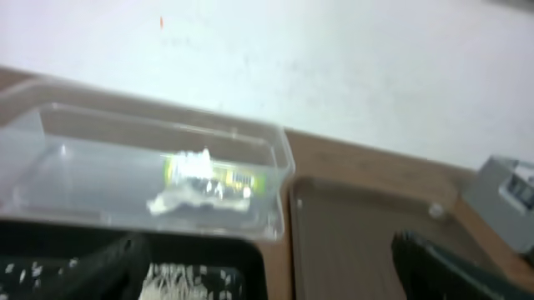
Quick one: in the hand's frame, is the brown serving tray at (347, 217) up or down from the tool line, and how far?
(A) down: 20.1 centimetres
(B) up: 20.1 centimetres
A
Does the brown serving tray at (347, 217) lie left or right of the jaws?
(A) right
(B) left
A
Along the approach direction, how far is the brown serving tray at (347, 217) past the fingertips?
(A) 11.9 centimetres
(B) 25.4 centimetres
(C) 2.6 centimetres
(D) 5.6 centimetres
B
